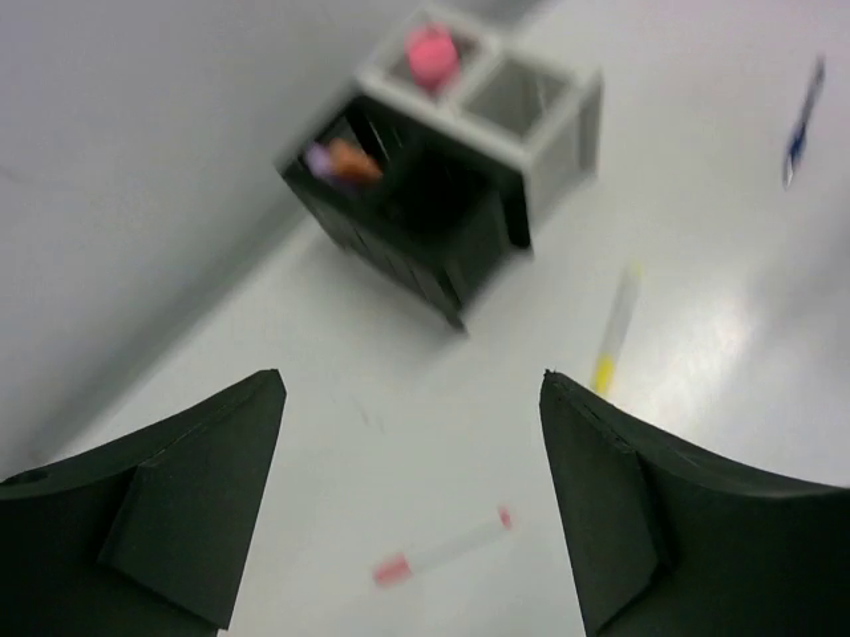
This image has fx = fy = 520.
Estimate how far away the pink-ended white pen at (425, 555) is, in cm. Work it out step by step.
Physical size ≈ 12.4 cm
Edge pixels: (375, 579), (510, 517)
Apparent size = √((510 − 375)² + (579 − 517)²) = 149 px
Distance = focal length × physical size / apparent size = 520 × 12.4 / 149 = 43.3 cm
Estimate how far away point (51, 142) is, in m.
0.434
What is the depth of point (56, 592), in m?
0.063
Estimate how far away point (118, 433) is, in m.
0.544
